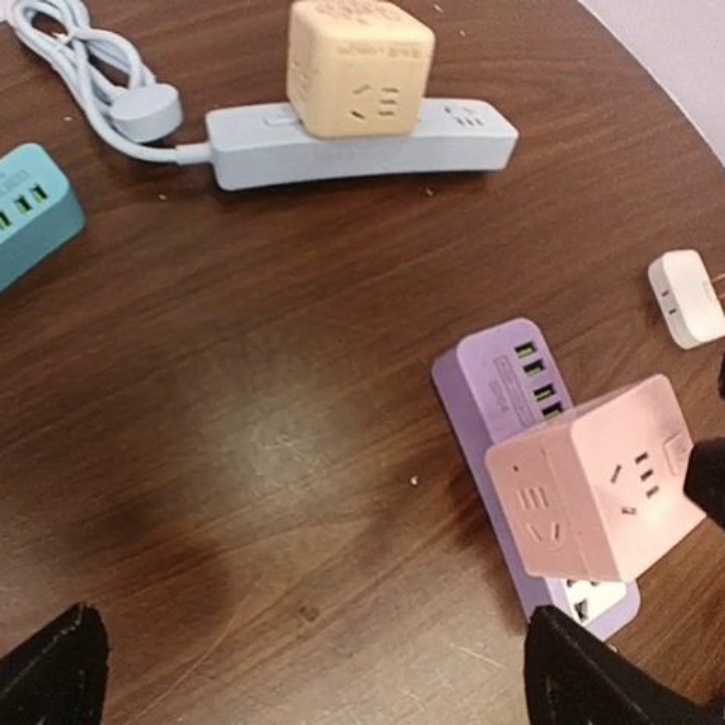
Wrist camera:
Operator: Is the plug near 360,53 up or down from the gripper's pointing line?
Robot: up
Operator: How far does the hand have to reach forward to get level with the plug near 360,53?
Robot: 6.5 inches
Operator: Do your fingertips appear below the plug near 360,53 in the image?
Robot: yes
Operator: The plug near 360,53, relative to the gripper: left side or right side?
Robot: right
